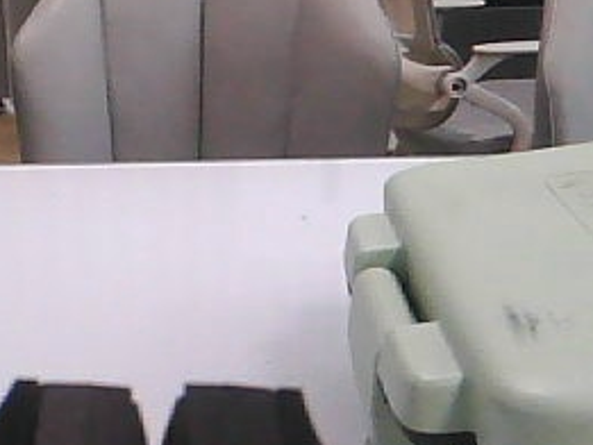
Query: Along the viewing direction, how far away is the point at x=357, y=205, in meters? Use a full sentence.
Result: Measured from the camera, the point at x=357, y=205 is 0.835 meters away.
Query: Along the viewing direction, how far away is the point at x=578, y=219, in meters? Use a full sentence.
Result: Measured from the camera, the point at x=578, y=219 is 0.480 meters away.
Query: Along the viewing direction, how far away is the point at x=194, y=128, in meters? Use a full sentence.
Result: Measured from the camera, the point at x=194, y=128 is 1.487 meters away.
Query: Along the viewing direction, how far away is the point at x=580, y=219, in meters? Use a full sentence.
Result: Measured from the camera, the point at x=580, y=219 is 0.481 meters away.
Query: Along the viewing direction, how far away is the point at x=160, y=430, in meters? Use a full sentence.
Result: Measured from the camera, the point at x=160, y=430 is 0.517 meters away.
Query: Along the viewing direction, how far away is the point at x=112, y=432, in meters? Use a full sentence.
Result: Measured from the camera, the point at x=112, y=432 is 0.104 meters away.
